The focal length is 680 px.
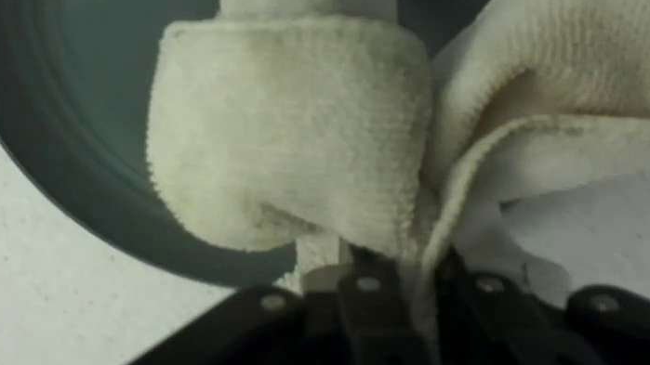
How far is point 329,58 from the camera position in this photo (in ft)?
0.490

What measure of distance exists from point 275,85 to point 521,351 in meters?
0.079

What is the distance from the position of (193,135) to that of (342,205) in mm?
40

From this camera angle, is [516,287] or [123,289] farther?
[123,289]

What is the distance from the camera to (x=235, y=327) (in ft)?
0.371

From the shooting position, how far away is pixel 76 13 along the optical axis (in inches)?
11.19

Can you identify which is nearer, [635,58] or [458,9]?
[635,58]

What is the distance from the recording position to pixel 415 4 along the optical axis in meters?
0.275

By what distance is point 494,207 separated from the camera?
162 millimetres

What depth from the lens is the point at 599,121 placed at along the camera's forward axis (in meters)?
0.146

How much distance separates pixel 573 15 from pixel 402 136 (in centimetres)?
4.2

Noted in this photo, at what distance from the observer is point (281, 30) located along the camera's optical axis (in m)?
0.154

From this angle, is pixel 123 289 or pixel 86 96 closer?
pixel 86 96

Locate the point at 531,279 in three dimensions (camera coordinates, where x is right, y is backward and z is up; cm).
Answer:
(4.5, -15.6, -2.1)

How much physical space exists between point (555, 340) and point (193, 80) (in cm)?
9.7

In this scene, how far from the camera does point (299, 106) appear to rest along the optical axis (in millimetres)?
151

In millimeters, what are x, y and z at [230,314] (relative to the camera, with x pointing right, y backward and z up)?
(-16, -117, -23)
